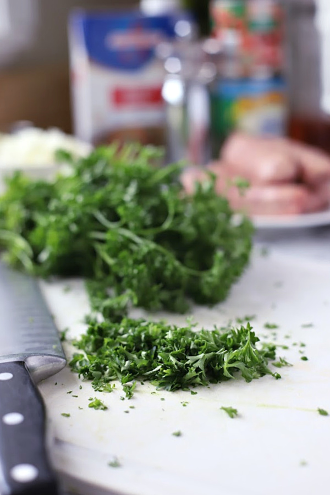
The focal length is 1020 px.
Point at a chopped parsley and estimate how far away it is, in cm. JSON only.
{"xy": [169, 355], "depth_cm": 60.0}
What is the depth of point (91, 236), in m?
0.74
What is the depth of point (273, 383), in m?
0.60
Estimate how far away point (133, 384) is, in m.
0.60
